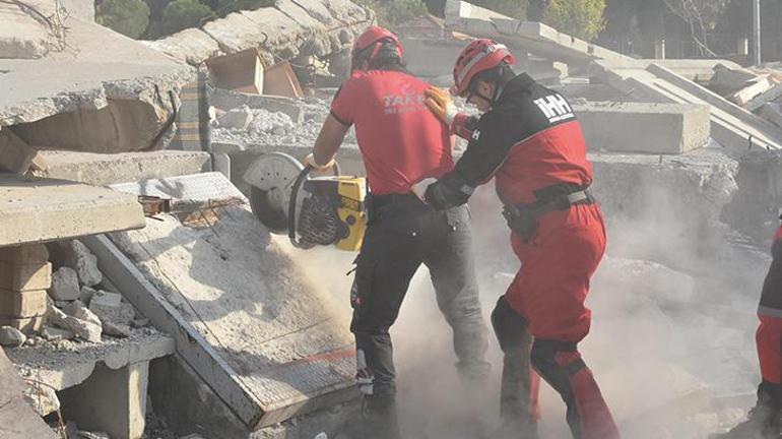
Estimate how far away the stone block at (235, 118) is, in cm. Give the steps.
Opposite edges: (217, 122), (253, 114)
Real size ~ 31.1 cm
Size in the image = sqrt((253 - 217)**2 + (122 - 114)**2) = 37 px
Focal length ~ 1080 px
Distance from the camera = focal length * real size / size in the image = 1080 * 31.1 / 37 = 907.8 cm
